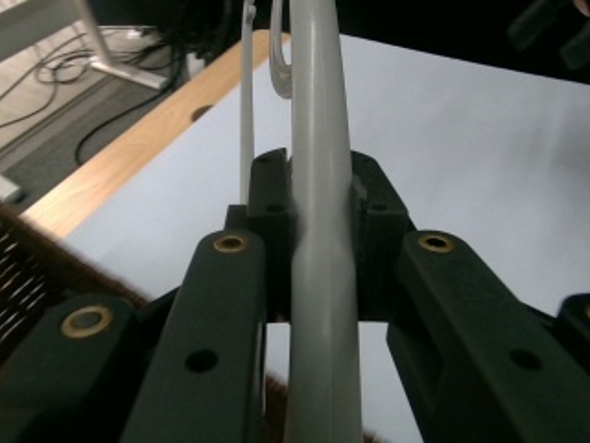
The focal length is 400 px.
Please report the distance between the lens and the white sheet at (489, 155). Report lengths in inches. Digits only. 17.7
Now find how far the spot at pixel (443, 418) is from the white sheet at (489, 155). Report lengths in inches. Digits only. 17.5
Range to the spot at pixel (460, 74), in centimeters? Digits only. 55.5
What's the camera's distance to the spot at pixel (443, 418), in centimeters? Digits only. 6.4
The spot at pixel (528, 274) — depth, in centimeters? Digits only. 35.4
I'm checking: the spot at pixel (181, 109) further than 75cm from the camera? no
